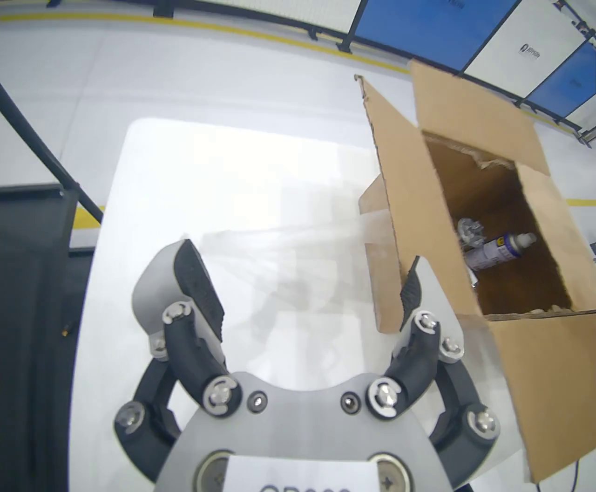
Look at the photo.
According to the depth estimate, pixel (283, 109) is 1.344 meters from the camera.
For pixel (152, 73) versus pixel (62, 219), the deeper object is pixel (152, 73).
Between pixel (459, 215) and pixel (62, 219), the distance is 0.847 meters.
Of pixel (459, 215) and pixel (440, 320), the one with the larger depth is pixel (459, 215).
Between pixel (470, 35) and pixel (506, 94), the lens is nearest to pixel (470, 35).
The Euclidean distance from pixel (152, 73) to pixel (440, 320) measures 1.745 meters.
